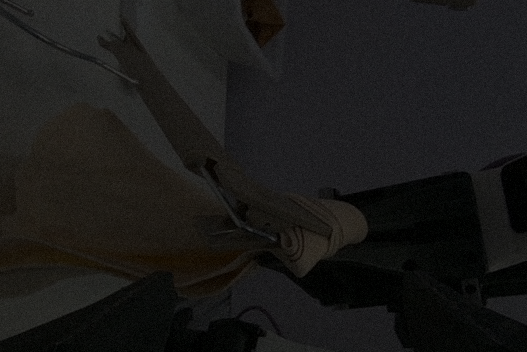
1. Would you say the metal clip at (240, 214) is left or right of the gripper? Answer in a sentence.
The metal clip at (240, 214) is positioned to the gripper's left.
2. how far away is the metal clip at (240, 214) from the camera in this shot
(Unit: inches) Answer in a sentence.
Along the camera's viewing axis, the metal clip at (240, 214) is 6.9 inches out.
